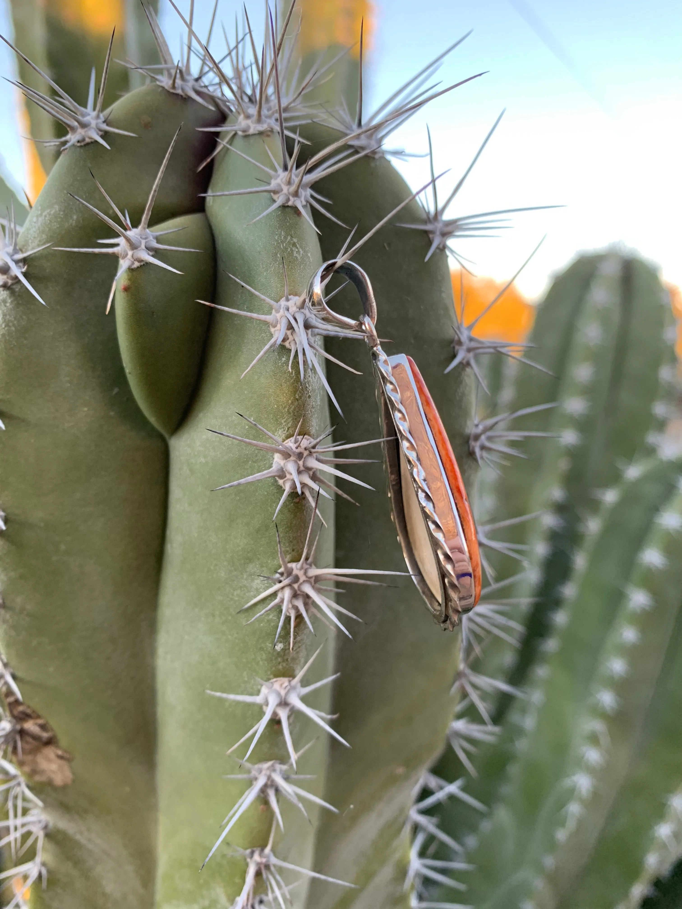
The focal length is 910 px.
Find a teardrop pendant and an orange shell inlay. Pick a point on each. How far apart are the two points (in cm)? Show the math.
Teardrop pendant: pixel (417, 469), depth ≈ 10.8 cm
Orange shell inlay: pixel (451, 476), depth ≈ 10.9 cm
Offset across the image ≈ 0.4 cm
Depth offset = 10.9 − 10.8 = 0.1 cm
Total distance = √(offset across the image² + depth offset²) = √(0.4² + 0.1²) = 0.4 cm
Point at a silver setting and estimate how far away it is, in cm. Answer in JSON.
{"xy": [397, 446], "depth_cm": 11.9}
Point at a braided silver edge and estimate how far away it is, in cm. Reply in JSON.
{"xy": [416, 471], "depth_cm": 10.8}
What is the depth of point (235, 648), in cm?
12.1
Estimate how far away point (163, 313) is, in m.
0.120
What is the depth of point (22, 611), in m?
0.131
